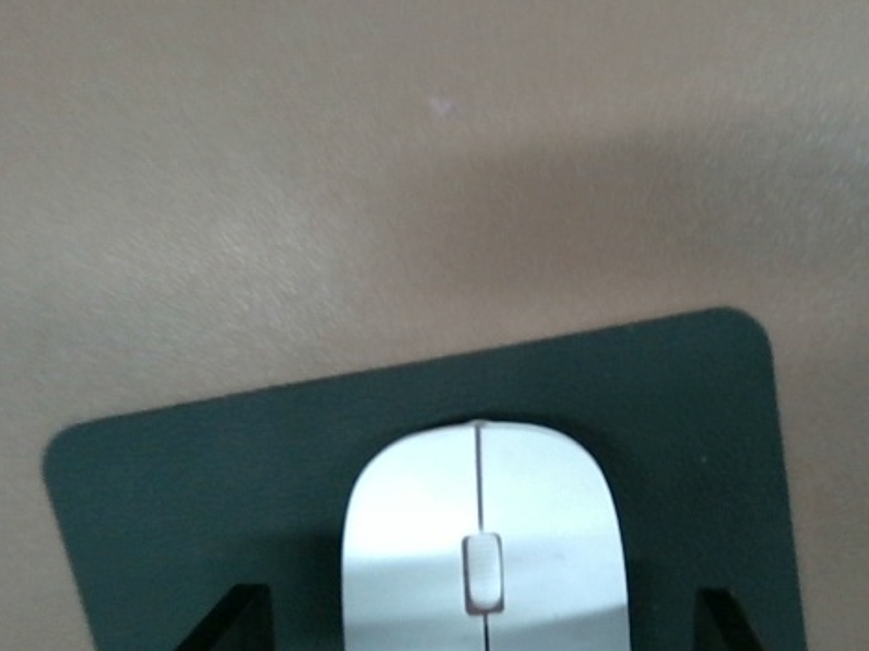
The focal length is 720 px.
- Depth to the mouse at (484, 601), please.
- 0.136 m
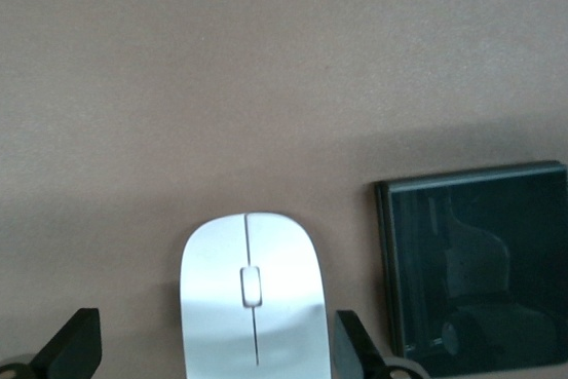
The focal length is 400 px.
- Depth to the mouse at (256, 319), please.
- 0.151 m
